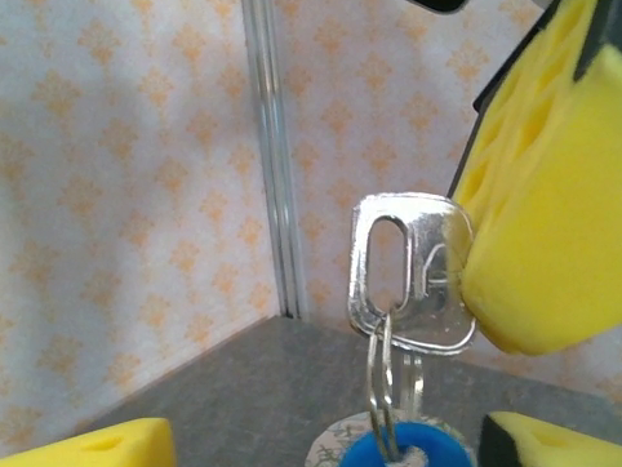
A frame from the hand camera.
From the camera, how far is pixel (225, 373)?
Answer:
74.6 cm
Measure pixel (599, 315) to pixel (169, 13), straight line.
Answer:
77.0 cm
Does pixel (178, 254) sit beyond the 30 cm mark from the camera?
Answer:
yes
